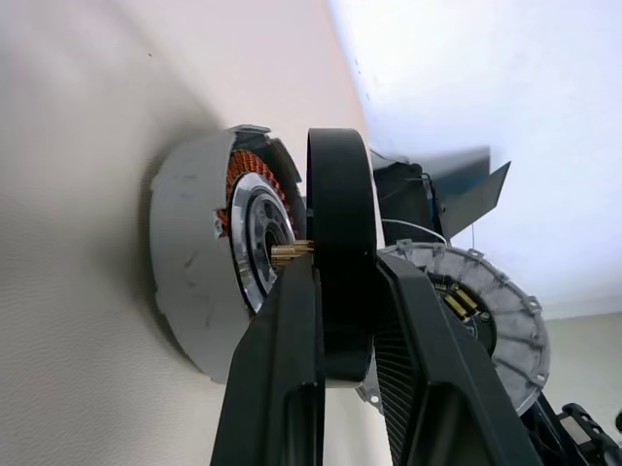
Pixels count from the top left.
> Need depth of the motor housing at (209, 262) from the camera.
12.5 cm
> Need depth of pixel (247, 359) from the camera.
6.4 cm
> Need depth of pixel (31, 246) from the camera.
9.8 cm
